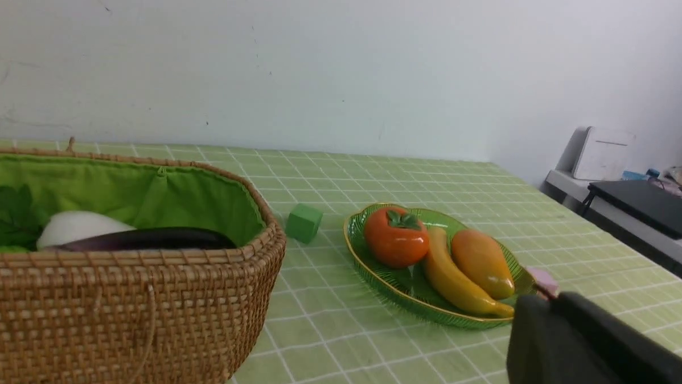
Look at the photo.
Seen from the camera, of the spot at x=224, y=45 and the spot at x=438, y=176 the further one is the spot at x=438, y=176.
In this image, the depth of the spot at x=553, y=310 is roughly 10.2 cm.
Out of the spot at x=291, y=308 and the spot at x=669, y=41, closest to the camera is the spot at x=291, y=308.
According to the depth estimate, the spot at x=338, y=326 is 48.2 cm from the camera.
